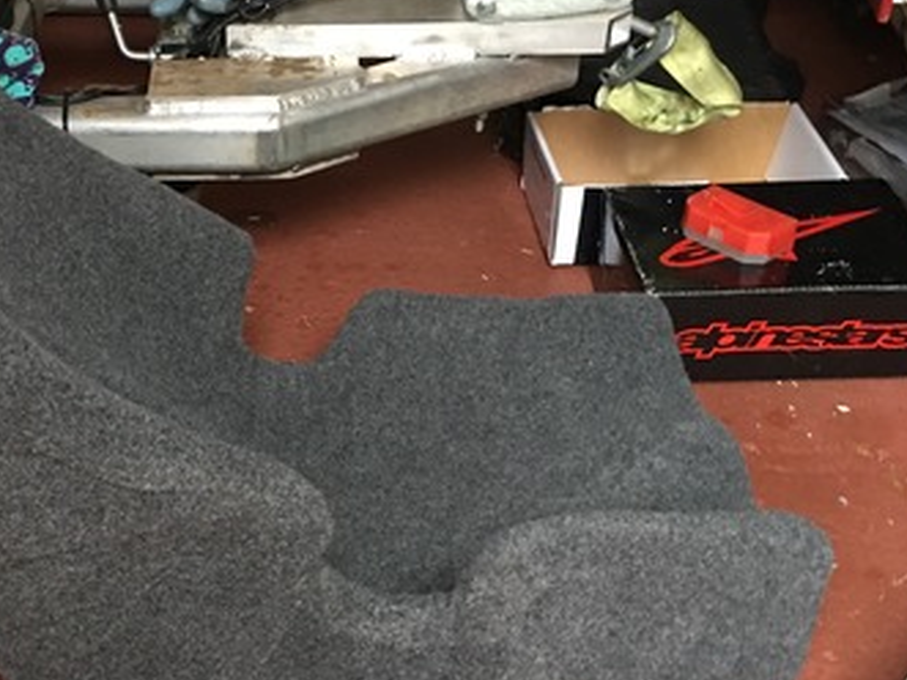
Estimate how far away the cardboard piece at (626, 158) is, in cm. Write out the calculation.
Opposite edges: (520, 182), (845, 176)
Physical size ≈ 40.9 cm
Size in the image = √((845 - 520)² + (182 - 176)²) = 325 px
Focal length ≈ 1470 px
Depth = focal length × physical size / size in the image = 1470 × 40.9 / 325 = 185.0 cm
